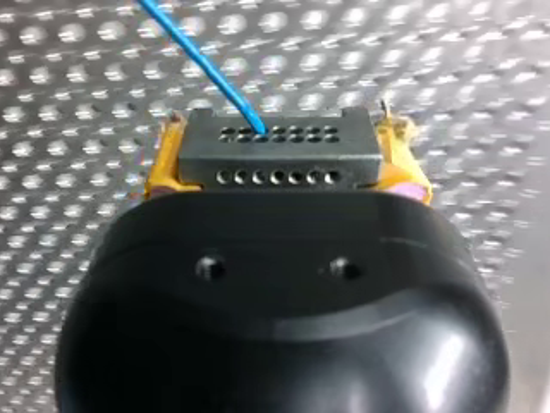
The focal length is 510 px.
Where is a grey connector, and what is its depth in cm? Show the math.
Pixel: (279, 154)
Opposite edges: (179, 148), (378, 148)
Size in the image = 378 − 179 = 199 px
Real size ≈ 4.8 cm
Depth = focal length × real size ÷ size in the image = 510 × 4.8 ÷ 199 = 12.3 cm
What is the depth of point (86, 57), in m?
0.27
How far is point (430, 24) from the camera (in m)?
0.25
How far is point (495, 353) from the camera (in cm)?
7.9
